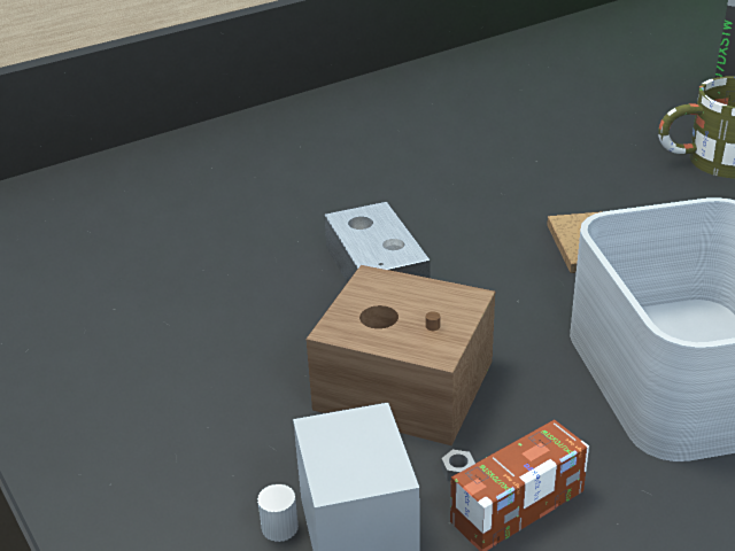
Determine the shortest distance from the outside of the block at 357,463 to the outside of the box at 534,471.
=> 1.1 inches
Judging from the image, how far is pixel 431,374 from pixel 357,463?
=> 4.0 inches
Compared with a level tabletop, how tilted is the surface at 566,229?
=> 0°
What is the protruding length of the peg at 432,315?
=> 0.4 inches
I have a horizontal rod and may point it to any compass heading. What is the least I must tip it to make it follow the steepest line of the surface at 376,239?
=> 1°
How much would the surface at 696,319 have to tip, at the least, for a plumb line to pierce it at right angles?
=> 0°
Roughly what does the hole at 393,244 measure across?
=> 0.7 inches
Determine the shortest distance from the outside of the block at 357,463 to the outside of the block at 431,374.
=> 1.8 inches
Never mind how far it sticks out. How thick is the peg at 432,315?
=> 0.4 inches
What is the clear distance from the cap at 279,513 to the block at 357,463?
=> 0.2 inches
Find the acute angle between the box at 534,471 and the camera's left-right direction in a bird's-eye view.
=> 35°
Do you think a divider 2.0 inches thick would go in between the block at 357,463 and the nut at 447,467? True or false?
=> False
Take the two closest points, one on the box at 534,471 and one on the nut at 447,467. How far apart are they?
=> 0.8 inches
